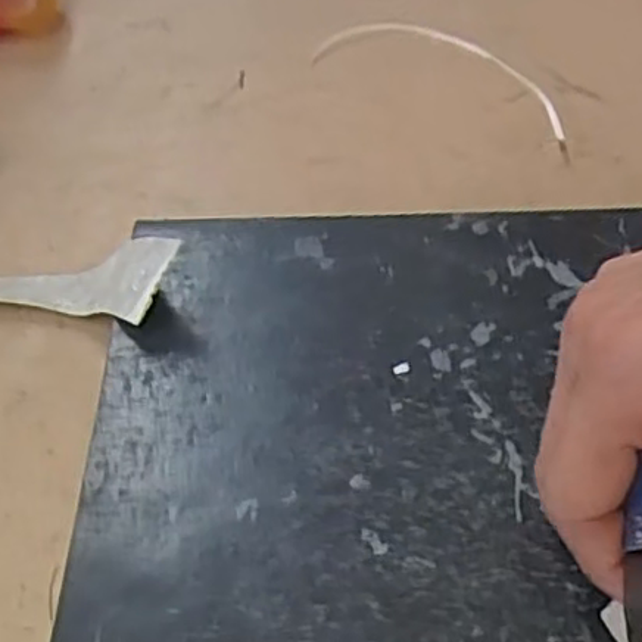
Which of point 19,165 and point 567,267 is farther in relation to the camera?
point 19,165

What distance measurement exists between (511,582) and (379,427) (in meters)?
0.06

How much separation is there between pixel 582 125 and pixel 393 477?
0.20 m

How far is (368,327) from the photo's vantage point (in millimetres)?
295

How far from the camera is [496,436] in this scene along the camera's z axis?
267mm

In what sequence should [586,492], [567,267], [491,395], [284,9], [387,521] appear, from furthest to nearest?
[284,9], [567,267], [491,395], [387,521], [586,492]

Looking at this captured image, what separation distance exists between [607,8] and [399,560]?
318mm

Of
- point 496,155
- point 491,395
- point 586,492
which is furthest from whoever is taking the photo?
point 496,155

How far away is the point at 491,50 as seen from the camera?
426 mm

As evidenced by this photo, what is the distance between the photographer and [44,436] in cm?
30.0

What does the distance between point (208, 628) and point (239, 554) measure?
23mm

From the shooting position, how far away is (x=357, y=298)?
30.3 centimetres

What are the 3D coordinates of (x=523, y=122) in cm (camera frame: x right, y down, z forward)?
(8.5, -8.3, 39.1)

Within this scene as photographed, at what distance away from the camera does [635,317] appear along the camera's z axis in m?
0.21

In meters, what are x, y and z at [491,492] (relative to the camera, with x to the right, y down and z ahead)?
(0.049, 0.049, 0.256)

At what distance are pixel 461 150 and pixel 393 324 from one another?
11.5cm

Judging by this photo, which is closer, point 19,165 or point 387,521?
point 387,521

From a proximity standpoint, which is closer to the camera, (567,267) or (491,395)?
(491,395)

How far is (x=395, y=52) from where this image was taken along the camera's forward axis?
1.405ft

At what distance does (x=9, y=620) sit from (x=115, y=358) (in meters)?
0.09

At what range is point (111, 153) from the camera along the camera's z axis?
15.58 inches

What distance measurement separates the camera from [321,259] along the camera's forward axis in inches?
12.39

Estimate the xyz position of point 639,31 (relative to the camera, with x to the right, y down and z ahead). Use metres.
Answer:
(0.145, -0.131, 0.431)
